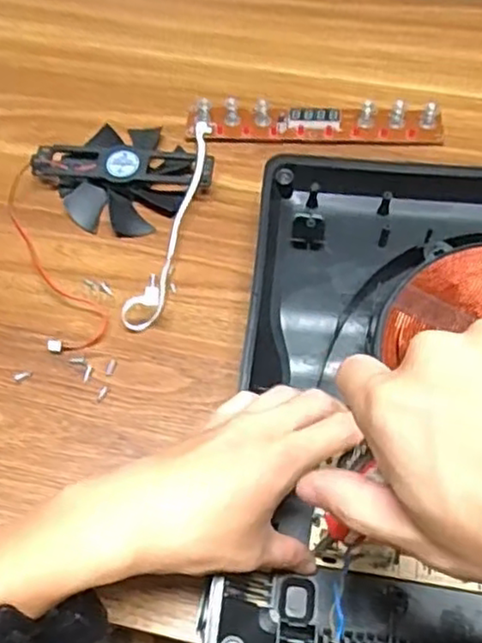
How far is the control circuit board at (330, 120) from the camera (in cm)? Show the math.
Endpoints: (189, 121), (442, 123)
True size ~ 20.6 cm
Size in the image = sqrt((442 - 189)**2 + (123 - 121)**2) = 253 px
Focal length ~ 680 px
Distance from the camera = focal length * true size / size in the image = 680 * 20.6 / 253 = 55.4 cm
